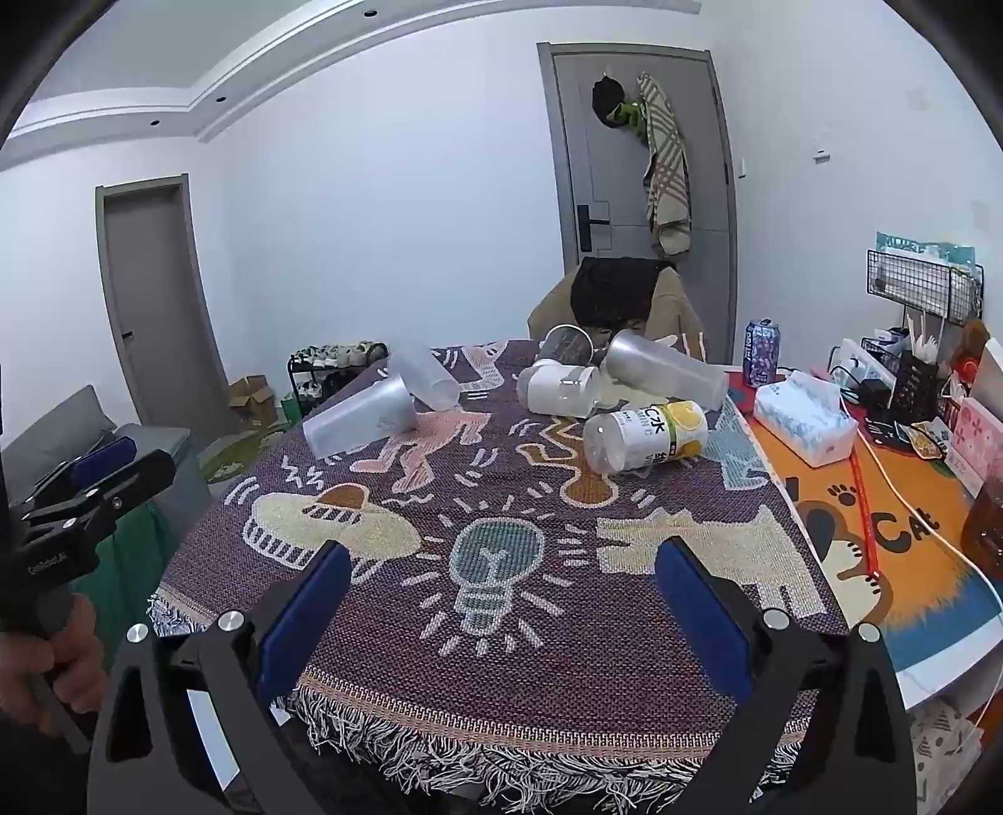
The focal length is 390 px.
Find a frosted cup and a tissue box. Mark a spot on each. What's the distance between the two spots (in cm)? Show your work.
Frosted cup: pixel (377, 411), depth ~ 50.1 cm
Tissue box: pixel (799, 409), depth ~ 38.1 cm
Offset across the image ~ 54.5 cm
Depth offset = 50.1 - 38.1 = 12.0 cm
Total distance = sqrt(offset across the image**2 + depth offset**2) = sqrt(54.5**2 + 12.0**2) = 55.8 cm
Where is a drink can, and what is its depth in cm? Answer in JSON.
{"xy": [760, 355], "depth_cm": 53.1}
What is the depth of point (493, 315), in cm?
198.8
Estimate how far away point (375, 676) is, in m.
0.22
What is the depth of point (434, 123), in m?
1.51
